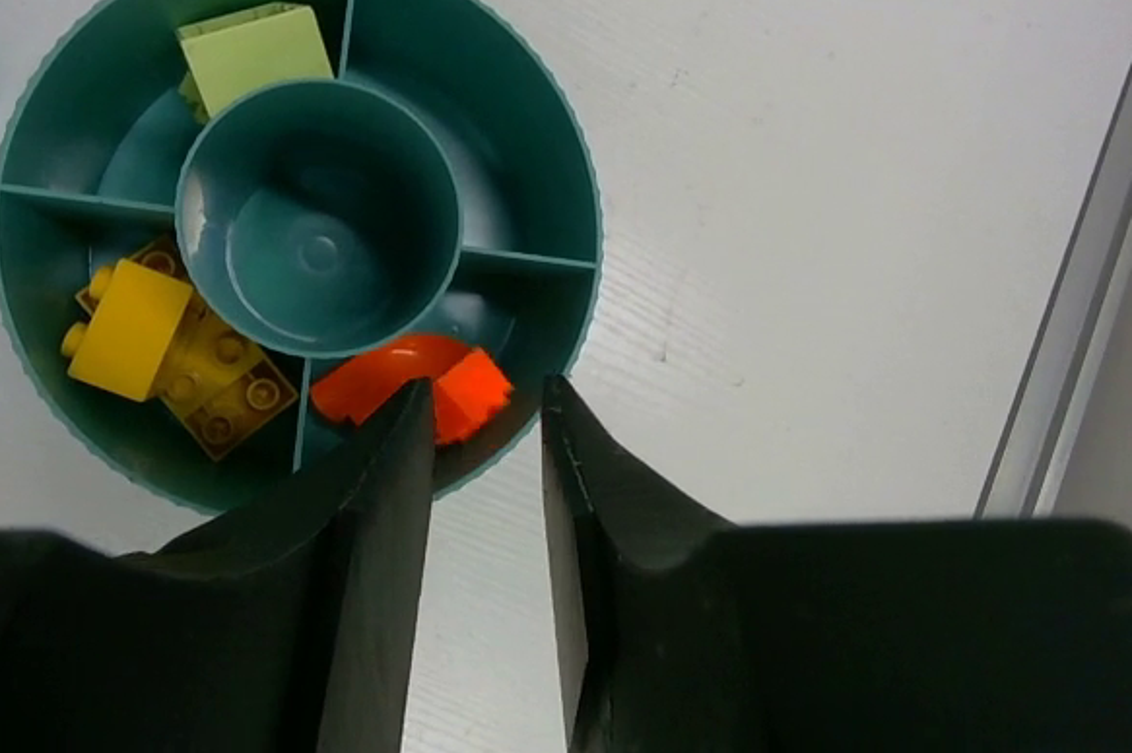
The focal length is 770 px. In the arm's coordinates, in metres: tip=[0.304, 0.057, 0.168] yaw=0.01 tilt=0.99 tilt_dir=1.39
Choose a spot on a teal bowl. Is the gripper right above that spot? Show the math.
Teal bowl: at (482, 183)
Where the gripper would land: (399, 380)
Offset right in the picture ≈ 0.025 m
Offset up in the picture ≈ 0.068 m
Picture right, in the arm's axes = (cos(yaw), sin(yaw)) = (cos(0.01), sin(0.01)) = (1.000, 0.010)
Picture up, in the arm's axes = (-sin(yaw), cos(yaw)) = (-0.010, 1.000)
Move = offset right · picture right + offset up · picture up = 0.025 · (1.000, 0.010) + 0.068 · (-0.010, 1.000) = (0.024, 0.068) m
Target = tip + move = (0.304, 0.057) + (0.024, 0.068) = (0.328, 0.125) m
Distance to move = √(0.024² + 0.068²) = 0.072 m
Lined up (within 0.02 m)? 0.072 ≥ 0.02, so no
